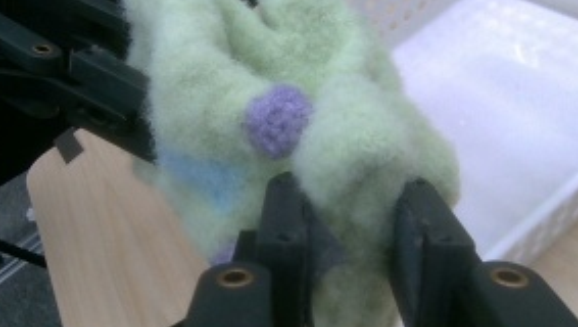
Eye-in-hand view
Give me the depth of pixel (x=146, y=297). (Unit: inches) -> Pixel (x=146, y=297) sits about 12.2 inches away.
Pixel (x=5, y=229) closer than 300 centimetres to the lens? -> yes
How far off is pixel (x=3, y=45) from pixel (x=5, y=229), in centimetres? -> I'd say 142.5 centimetres.
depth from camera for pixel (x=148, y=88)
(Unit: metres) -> 0.128 metres, roughly.
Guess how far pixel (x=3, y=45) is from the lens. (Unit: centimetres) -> Pixel (x=3, y=45) sits about 12.1 centimetres away.
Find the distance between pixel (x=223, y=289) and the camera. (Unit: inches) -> 2.5 inches or so.
